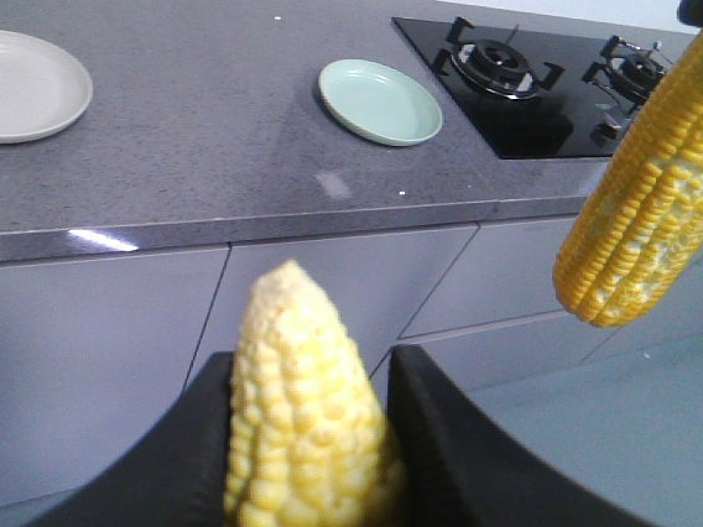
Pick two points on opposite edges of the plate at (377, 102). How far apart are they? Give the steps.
Real size ≈ 19.2 cm
Edge pixels: (321, 74), (436, 131)
Size in pixels = √((436 - 321)² + (131 - 74)²) = 128 px
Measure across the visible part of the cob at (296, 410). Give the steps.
Real size ≈ 2.2 cm
Edge pixels: (232, 410), (381, 410)
Size in pixels = 381 - 232 = 149 px
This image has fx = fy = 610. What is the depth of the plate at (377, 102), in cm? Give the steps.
Depth = focal length × real size / size in pixels = 610 × 19.2 / 128 = 91.5 cm
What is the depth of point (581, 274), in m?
0.286
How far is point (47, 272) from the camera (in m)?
0.654
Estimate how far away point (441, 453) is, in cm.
7.8
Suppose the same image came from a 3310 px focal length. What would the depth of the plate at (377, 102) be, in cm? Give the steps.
Depth = focal length × real size / size in pixels = 3310 × 19.2 / 128 = 496.5 cm
